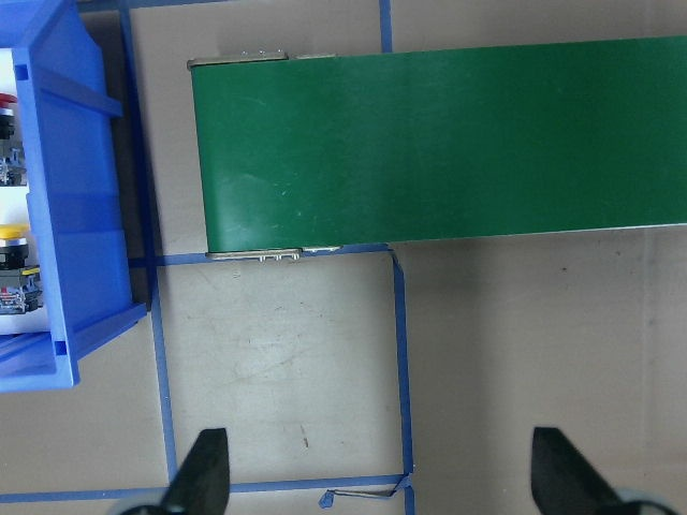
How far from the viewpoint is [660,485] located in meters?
0.505

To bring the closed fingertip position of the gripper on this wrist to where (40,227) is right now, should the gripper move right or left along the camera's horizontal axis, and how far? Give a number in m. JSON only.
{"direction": "left", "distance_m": 0.223}

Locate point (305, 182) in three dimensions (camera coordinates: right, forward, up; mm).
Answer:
(-33, 405, 62)

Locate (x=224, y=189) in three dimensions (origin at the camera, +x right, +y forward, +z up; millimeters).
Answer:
(-99, 406, 57)

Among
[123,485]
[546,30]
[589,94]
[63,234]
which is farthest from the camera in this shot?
[123,485]

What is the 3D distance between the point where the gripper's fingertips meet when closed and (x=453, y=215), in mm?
274

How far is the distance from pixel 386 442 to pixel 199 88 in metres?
0.373

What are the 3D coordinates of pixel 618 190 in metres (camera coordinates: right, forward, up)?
(0.221, 0.403, 0.056)

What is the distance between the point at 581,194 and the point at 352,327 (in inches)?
9.29

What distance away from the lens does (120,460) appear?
0.507 meters

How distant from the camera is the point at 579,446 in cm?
50.1

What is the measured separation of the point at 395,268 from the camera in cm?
48.3

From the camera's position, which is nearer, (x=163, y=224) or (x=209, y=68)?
(x=209, y=68)

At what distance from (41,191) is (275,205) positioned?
6.49 inches

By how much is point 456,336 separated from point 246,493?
26.8 cm

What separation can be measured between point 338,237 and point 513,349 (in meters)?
0.217

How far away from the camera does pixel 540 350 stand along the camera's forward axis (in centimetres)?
49.0

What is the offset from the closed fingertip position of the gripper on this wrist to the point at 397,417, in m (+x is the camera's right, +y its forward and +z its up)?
(0.039, 0.339, -0.101)

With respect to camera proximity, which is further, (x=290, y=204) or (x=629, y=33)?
(x=629, y=33)

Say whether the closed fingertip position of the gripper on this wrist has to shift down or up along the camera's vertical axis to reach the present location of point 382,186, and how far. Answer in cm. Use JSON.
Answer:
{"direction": "up", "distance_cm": 11.7}

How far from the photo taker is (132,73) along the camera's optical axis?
464 millimetres

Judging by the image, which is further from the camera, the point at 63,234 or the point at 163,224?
the point at 163,224

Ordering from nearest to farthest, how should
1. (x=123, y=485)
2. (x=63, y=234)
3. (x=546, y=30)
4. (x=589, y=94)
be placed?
(x=63, y=234), (x=589, y=94), (x=546, y=30), (x=123, y=485)

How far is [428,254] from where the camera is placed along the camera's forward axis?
1.577ft

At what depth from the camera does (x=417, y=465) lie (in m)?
0.504

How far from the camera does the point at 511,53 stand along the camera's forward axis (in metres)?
0.394

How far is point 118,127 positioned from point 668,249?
1.764ft
